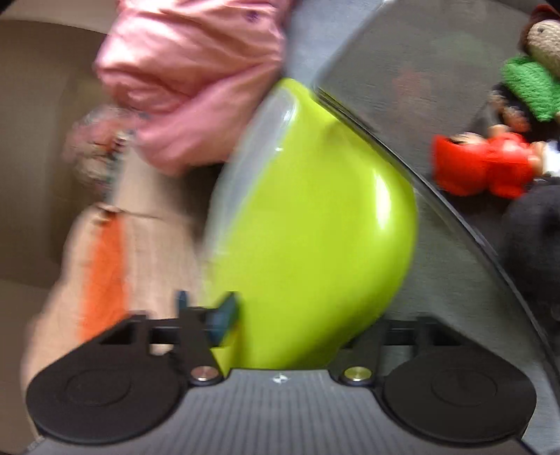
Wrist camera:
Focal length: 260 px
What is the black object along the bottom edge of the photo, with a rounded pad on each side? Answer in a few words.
A robot gripper
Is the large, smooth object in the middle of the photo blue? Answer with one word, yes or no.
No
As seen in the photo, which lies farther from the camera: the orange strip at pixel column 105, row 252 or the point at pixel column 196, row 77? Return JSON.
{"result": "orange strip"}
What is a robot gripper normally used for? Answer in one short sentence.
It is used to grasp and hold objects.
